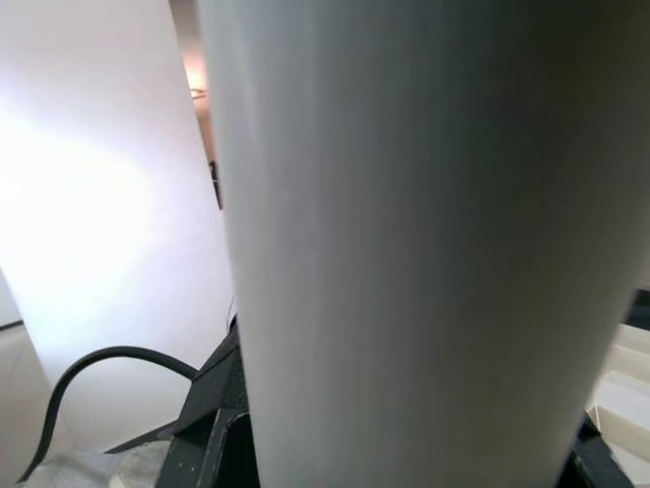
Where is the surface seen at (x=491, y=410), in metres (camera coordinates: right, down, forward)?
(0.023, 0.023, 0.056)

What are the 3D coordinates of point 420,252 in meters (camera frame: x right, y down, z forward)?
(0.012, 0.001, 0.050)

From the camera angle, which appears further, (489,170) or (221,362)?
(221,362)

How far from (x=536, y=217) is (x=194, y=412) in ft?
0.19

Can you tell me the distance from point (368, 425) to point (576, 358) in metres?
0.03

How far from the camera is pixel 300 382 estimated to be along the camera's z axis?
60 millimetres

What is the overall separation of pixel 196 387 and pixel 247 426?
0.045ft

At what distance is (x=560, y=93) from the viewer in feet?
0.15

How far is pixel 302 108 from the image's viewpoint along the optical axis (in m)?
0.05

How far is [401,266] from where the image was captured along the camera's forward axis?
5.0 cm

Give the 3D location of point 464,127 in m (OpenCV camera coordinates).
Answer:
(0.016, -0.013, 0.046)

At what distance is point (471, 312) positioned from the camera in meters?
0.05

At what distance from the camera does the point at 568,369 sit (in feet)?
0.19

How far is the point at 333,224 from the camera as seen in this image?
0.05 metres

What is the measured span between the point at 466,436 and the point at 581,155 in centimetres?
4.0

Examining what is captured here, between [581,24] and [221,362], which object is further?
[221,362]

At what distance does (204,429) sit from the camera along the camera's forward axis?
0.06 m

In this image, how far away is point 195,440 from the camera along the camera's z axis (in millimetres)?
62

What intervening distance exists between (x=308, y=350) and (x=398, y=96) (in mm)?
35
